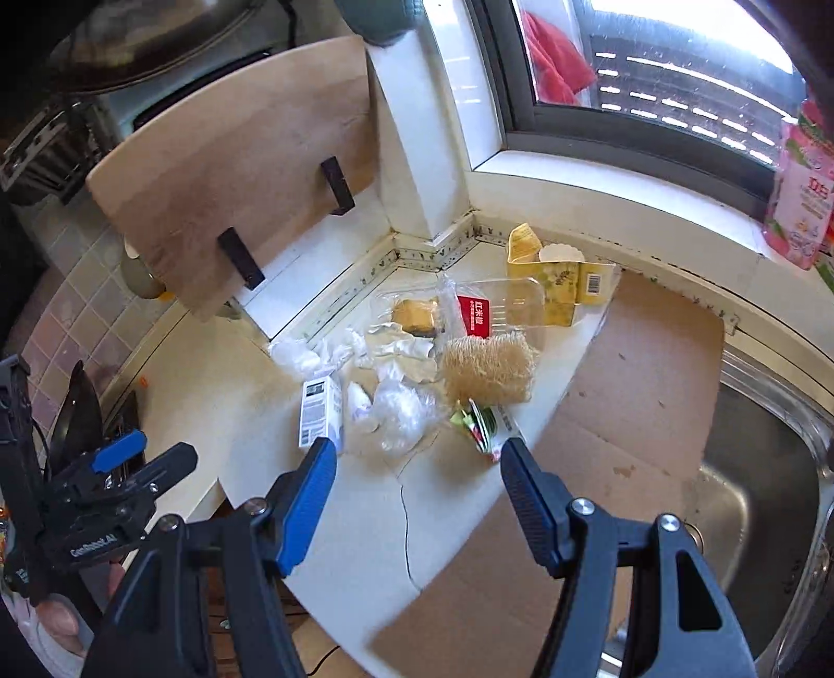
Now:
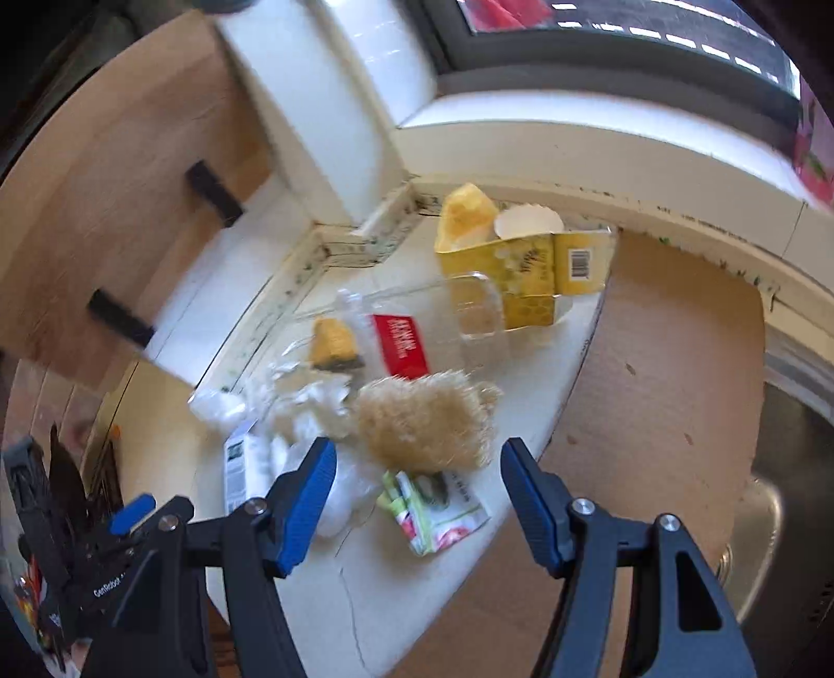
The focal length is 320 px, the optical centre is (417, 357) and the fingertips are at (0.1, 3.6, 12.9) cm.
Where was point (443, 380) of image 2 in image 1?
[509, 337]
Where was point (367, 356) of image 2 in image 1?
[449, 324]
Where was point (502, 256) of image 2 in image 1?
[547, 272]
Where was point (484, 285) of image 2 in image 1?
[535, 287]
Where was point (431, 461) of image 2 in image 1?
[494, 391]
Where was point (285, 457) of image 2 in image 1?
[364, 398]
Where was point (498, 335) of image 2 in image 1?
[534, 328]
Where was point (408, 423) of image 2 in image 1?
[483, 363]
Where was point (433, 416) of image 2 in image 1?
[500, 359]
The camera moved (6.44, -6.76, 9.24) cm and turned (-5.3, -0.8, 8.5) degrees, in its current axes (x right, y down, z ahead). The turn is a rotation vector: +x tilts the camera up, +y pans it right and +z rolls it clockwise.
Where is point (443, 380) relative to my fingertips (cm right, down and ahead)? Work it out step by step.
Match in image 1: (509, 337)
Lens distortion: small
Without the rotation = (509, 337) rotated by (5.3, 0.8, -8.5) degrees = (509, 293)
Parallax in y = 293 - 380 = -87 px
Pixels from centre = 293 - 357 = -64 px
Depth = (focal length * move down - pixels from centre * move ahead) / parallax = (320 * (-6.76) - (-64) * 9.24) / (-87) = (-2163.2 - (-591.36)) / (-87) = -1571.84 / (-87) = 18.1 cm
Right of the camera = (x - centre x) * depth / focal length = (443 - 417) * 18.1 / 320 = 1.5 cm
Down from the camera = (y - centre y) * depth / focal length = (380 - 357) * 18.1 / 320 = 1.3 cm
Offset = (right, down, depth) - fingertips = (1.5, 1.3, 18.1) - (0.1, 3.6, 12.9) = (1.4, -2.3, 5.2) cm
Between the fingers? no
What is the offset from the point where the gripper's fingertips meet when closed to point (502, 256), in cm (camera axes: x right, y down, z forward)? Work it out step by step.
Match in image 1: (547, 272)
Lens distortion: too large to triangulate
Depth ~ 19.1 cm
Right of the camera ~ 5.4 cm
Down from the camera ~ -6.4 cm
Offset = (right, down, depth) - fingertips = (5.4, -6.4, 19.1) - (0.1, 3.6, 12.9) = (5.3, -10.0, 6.2) cm
Between the fingers? no
